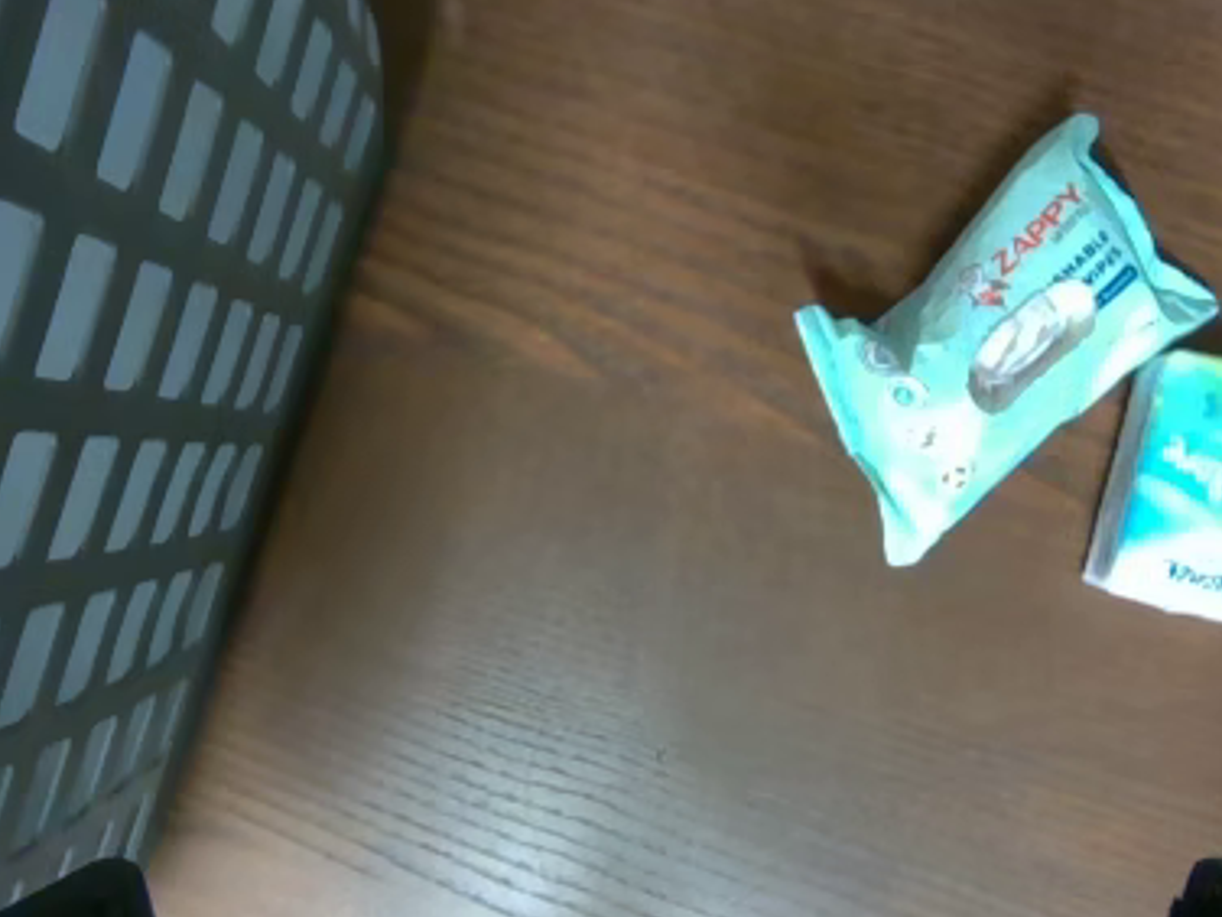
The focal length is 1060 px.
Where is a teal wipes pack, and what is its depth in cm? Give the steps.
Pixel: (1051, 304)
Endpoints: (846, 444), (1147, 229)
Apparent size = sqrt((1147 - 846)**2 + (444 - 229)**2) = 370 px
Actual size ~ 10.3 cm
Depth = focal length * actual size / apparent size = 1060 * 10.3 / 370 = 29.5 cm
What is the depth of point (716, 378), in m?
0.341
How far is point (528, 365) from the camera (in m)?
0.346
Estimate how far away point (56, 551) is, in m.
0.210
